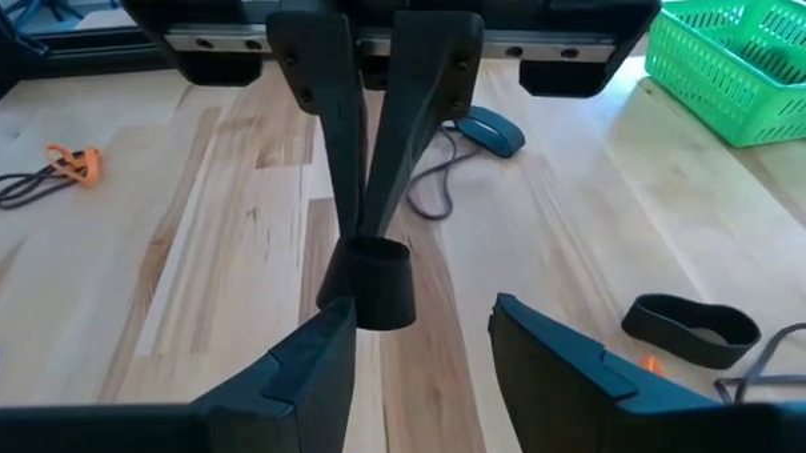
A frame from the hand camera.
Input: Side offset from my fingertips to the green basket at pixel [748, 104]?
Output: 23.8 centimeters right
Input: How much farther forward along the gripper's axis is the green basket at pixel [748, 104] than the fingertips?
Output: 21.6 centimeters
